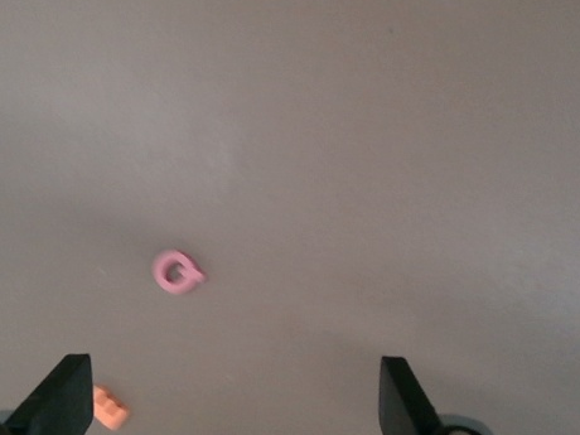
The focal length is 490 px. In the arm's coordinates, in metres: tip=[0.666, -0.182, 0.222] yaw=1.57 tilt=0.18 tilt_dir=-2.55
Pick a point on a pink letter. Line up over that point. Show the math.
Pink letter: pixel (177, 271)
Going straight down, the gripper lands at: (283, 293)
Offset right in the image ≈ -0.087 m
Offset up in the image ≈ 0.018 m
Image right, in the arm's axes = (cos(yaw), sin(yaw)) = (cos(1.57), sin(1.57)) = (0.001, 1.000)
Image up, in the arm's axes = (-sin(yaw), cos(yaw)) = (-1.000, 0.001)
Move = offset right × image right + offset up × image up = -0.087 × (0.001, 1.000) + 0.018 × (-1.000, 0.001) = (-0.018, -0.087) m
Target = tip + move = (0.666, -0.182) + (-0.018, -0.087) = (0.648, -0.269) m
Length of the move = √((-0.018)² + (-0.087)²) = 0.089 m
Lined up before the move (within 0.02 m)? 0.089 ≥ 0.02, so no
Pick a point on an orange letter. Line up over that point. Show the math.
Orange letter: pixel (110, 409)
Going straight down, the gripper lands at: (283, 293)
Offset right in the image ≈ -0.143 m
Offset up in the image ≈ -0.093 m
Image right, in the arm's axes = (cos(yaw), sin(yaw)) = (cos(1.57), sin(1.57)) = (0.001, 1.000)
Image up, in the arm's axes = (-sin(yaw), cos(yaw)) = (-1.000, 0.001)
Move = offset right × image right + offset up × image up = -0.143 × (0.001, 1.000) + (-0.093) × (-1.000, 0.001) = (0.093, -0.143) m
Target = tip + move = (0.666, -0.182) + (0.093, -0.143) = (0.759, -0.325) m
Length of the move = √(0.093² + (-0.143)²) = 0.171 m
Lined up before the move (within 0.02 m)? 0.171 ≥ 0.02, so no
